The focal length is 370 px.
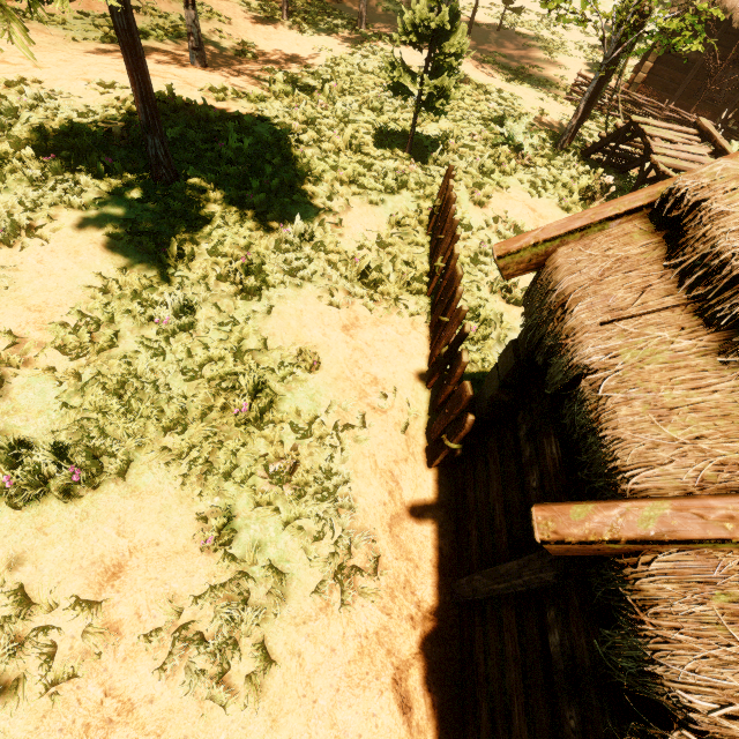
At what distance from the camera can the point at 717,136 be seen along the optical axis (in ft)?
26.9

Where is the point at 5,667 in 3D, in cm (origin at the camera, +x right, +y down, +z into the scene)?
(-296, 243, 300)

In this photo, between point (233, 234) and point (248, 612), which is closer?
point (248, 612)

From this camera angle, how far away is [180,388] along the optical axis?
4.68 meters

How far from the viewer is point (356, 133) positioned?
966cm

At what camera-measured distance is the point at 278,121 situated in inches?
331

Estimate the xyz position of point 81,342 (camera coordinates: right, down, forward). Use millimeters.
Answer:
(-3545, -334, 4547)

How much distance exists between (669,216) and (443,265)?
155 inches

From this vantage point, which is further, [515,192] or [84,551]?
[515,192]

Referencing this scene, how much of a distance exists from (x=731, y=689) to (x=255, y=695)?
11.9ft

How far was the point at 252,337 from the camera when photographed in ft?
17.7

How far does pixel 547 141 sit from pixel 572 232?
10426mm

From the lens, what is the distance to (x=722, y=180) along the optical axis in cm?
211

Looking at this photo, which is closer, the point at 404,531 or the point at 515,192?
the point at 404,531

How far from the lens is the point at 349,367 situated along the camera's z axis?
5.63m

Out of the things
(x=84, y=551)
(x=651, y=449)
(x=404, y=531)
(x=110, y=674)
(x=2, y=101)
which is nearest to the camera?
(x=651, y=449)

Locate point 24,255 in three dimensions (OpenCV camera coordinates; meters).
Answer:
(-4.74, -1.57, 5.09)

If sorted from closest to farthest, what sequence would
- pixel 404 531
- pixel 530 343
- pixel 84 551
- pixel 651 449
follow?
pixel 651 449 → pixel 530 343 → pixel 84 551 → pixel 404 531

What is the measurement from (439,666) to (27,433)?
5.11 metres

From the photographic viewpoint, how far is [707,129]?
8.48m

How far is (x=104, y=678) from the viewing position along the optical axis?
10.4 feet

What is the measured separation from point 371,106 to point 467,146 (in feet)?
11.1

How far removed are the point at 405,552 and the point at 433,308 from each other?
3.91 meters
